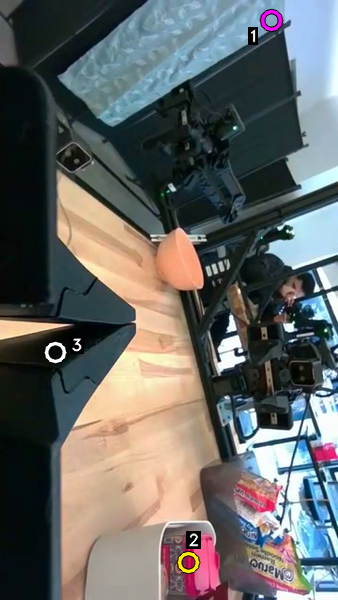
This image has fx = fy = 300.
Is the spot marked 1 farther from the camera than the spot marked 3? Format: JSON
{"estimate": true}
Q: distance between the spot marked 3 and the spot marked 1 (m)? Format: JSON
{"estimate_m": 3.060}
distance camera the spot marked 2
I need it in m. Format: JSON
{"estimate_m": 0.287}
